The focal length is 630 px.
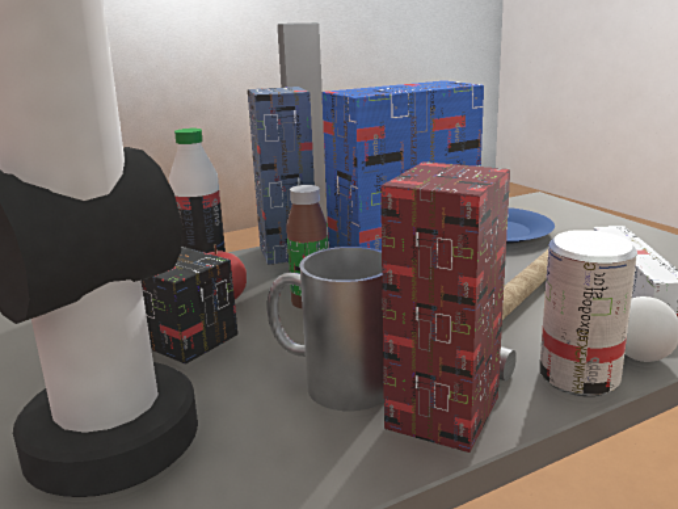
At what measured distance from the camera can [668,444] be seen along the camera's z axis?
156.5 cm

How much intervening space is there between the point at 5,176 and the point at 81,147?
0.150 ft

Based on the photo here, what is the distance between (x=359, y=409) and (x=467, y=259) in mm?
172

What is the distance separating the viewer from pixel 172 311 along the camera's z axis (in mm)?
569

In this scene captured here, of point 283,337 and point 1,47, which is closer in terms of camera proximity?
point 1,47

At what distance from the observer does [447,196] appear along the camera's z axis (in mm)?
392

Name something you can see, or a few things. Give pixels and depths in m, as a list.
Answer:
- mug [337,325]: 0.479 m
- box [442,299]: 0.419 m
- ball [651,329]: 0.522 m
- can [586,311]: 0.477 m

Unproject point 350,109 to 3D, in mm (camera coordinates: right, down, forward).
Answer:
(12, -140, 609)

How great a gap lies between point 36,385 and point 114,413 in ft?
0.543

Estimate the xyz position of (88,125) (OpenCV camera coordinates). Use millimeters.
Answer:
(-146, -76, 376)

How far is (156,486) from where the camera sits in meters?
0.436

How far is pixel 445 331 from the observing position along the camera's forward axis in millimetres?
426

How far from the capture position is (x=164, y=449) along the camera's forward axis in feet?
1.451

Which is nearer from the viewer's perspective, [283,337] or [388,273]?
[388,273]

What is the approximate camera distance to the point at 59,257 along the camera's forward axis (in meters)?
0.372

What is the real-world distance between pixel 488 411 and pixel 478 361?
0.072 meters

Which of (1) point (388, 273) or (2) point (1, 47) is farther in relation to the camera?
(1) point (388, 273)

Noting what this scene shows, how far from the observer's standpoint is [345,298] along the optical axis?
1.541 feet
